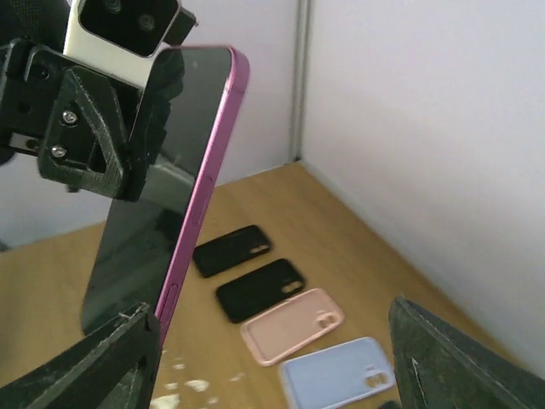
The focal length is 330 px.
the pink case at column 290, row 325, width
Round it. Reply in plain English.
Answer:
Width-wise, the pink case at column 290, row 325 comes in at 8 cm.
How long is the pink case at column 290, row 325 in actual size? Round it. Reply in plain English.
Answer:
The longest measurement of the pink case at column 290, row 325 is around 16 cm.
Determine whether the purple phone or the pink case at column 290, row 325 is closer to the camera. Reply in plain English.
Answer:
Measured from the camera, the closer of the purple phone and the pink case at column 290, row 325 is the purple phone.
